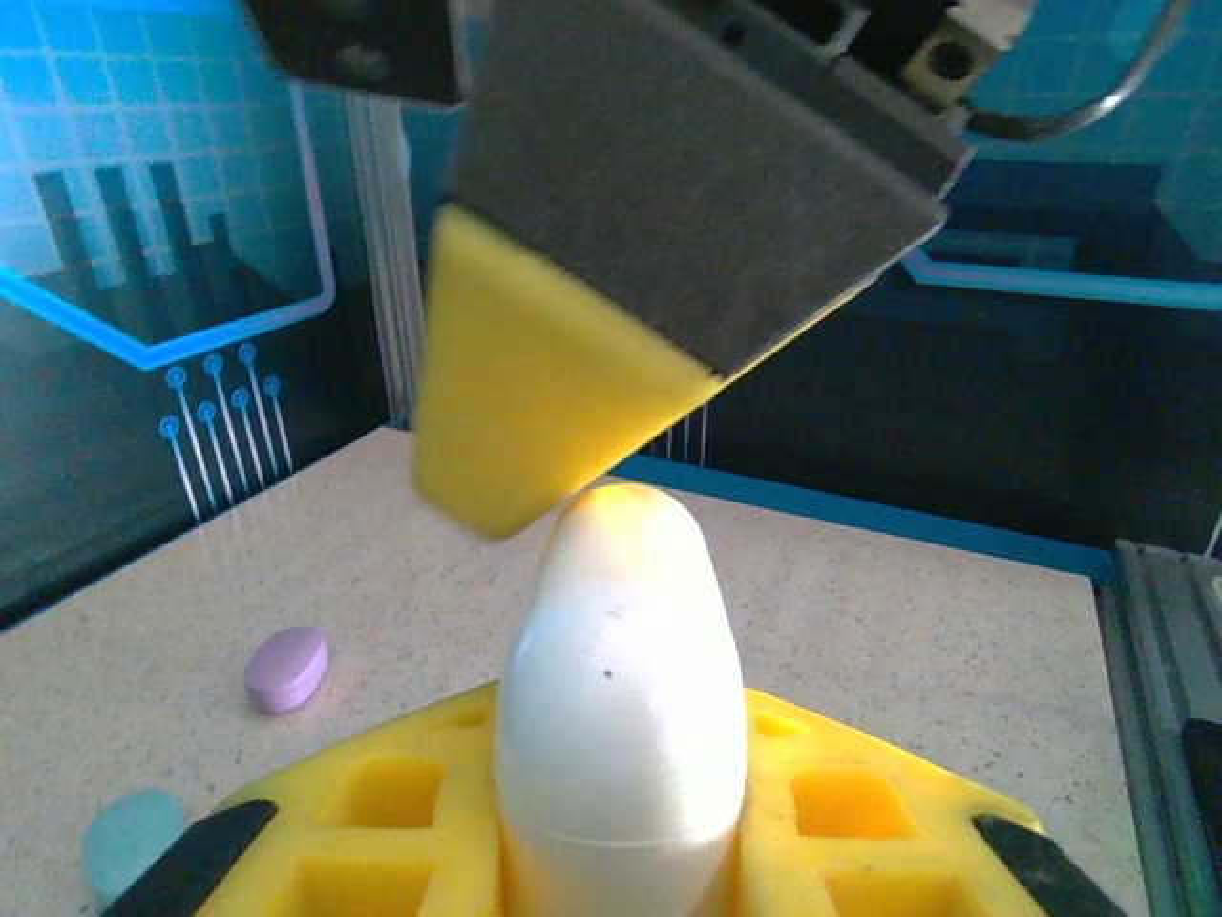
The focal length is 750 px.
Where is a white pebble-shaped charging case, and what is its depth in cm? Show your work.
Pixel: (621, 698)
Endpoints: (497, 700), (745, 700)
Size in the image = 745 - 497 = 248 px
Real size ~ 2.1 cm
Distance = focal length * real size / size in the image = 750 * 2.1 / 248 = 6.4 cm
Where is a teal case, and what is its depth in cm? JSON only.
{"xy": [134, 841], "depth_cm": 34.7}
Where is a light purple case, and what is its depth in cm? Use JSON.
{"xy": [289, 669], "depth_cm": 45.3}
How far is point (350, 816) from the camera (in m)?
0.064
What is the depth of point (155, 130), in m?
0.583
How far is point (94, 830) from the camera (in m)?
0.354
